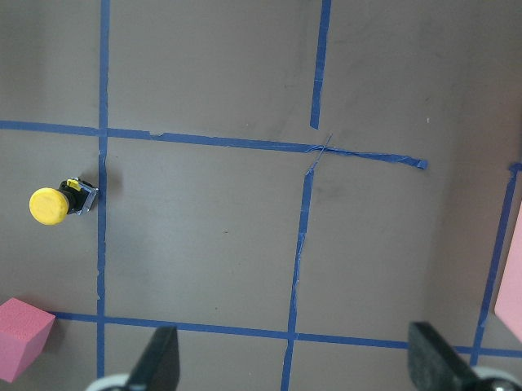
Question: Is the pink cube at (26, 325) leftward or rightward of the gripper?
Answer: left

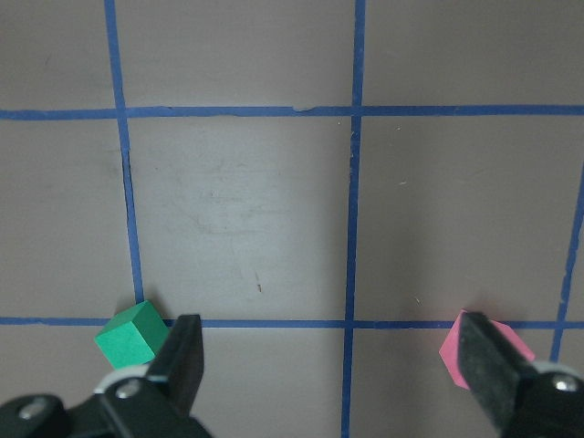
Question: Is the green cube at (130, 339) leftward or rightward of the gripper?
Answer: left

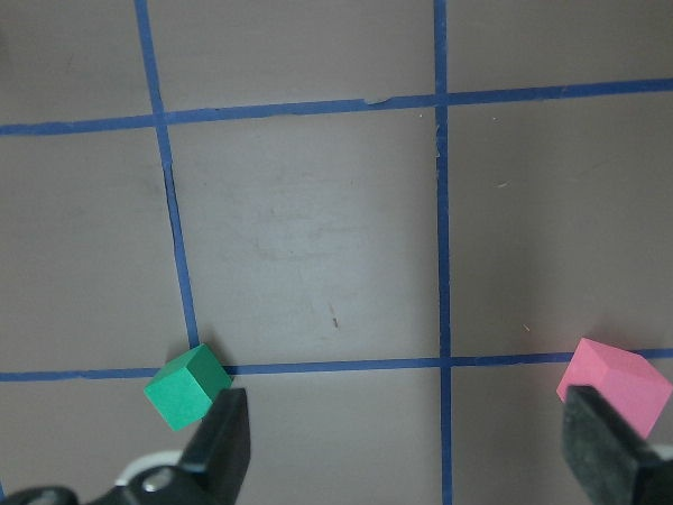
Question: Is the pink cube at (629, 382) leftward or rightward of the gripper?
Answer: right

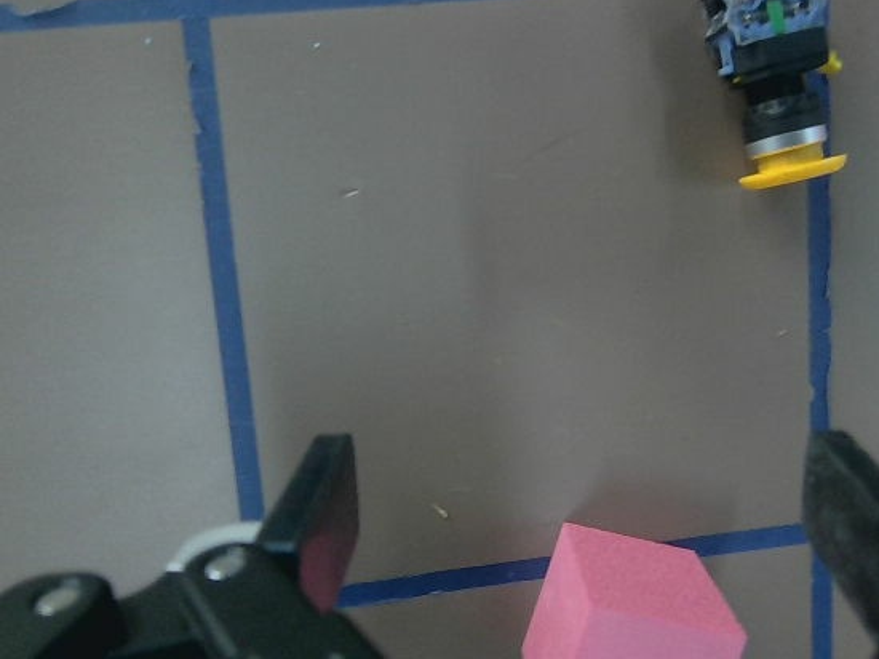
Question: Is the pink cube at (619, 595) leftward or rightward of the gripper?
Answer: right

